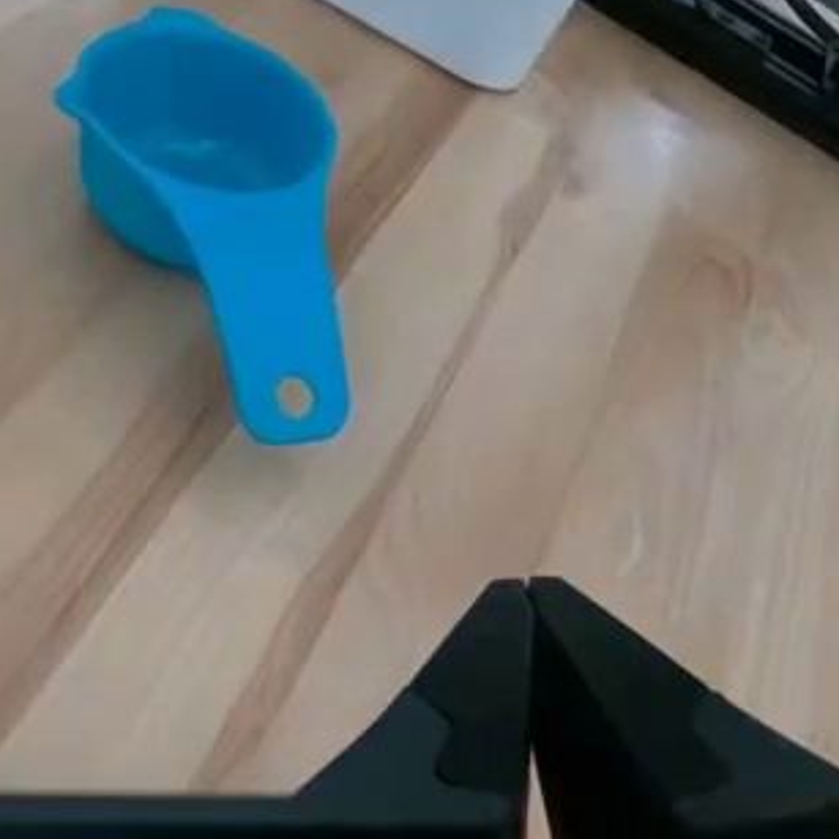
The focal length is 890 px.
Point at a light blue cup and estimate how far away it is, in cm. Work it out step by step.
Position in the image: (209, 138)
Endpoints: (173, 266), (336, 151)
Size in the image = √((336 - 173)² + (266 - 151)²) = 199 px
Physical size ≈ 5.6 cm
Distance = focal length × physical size / size in the image = 890 × 5.6 / 199 = 25.0 cm
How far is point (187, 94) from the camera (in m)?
0.265
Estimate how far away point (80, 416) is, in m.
0.221
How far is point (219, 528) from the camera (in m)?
0.218
